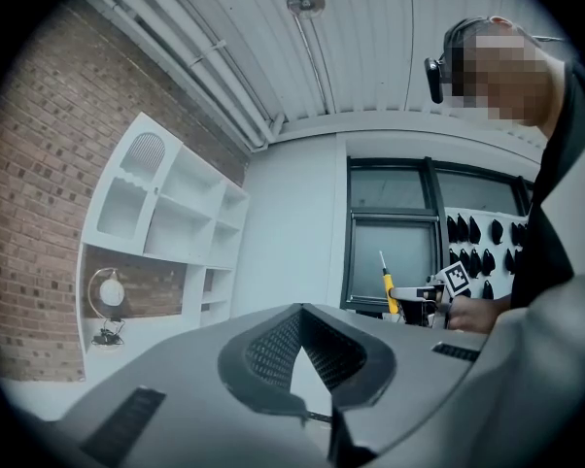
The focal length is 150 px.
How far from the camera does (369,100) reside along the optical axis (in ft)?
3.50

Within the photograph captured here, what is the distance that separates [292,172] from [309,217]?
0.57m

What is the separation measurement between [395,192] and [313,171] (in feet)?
3.12

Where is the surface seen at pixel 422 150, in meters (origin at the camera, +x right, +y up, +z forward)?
(1.413, 0.917, 1.118)

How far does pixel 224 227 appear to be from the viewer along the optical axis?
3.940 feet

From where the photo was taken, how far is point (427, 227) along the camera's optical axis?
1.11m

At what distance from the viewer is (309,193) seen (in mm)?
1308

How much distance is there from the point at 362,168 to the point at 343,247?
112.7cm

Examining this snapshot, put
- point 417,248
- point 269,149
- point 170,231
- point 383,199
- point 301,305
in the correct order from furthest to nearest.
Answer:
point 269,149 > point 383,199 > point 417,248 > point 170,231 > point 301,305

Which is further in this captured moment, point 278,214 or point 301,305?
point 278,214

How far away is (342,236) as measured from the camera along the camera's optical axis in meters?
1.09

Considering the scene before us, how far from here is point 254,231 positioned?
1.42 m

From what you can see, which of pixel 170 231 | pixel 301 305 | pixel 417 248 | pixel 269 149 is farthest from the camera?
pixel 269 149

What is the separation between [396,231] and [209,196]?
1698mm

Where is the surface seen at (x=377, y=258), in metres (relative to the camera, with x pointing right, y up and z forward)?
(0.797, -0.239, 1.243)

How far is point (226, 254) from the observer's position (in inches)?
47.96

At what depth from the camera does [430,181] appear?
1.13 metres

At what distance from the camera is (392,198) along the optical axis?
1.37 metres

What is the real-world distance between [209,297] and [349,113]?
2211 millimetres

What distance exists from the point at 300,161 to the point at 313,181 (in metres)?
0.31

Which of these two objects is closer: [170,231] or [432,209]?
[170,231]

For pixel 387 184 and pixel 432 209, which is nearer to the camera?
pixel 432 209

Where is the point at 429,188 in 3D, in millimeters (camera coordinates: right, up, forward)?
(1479, 484, 1178)
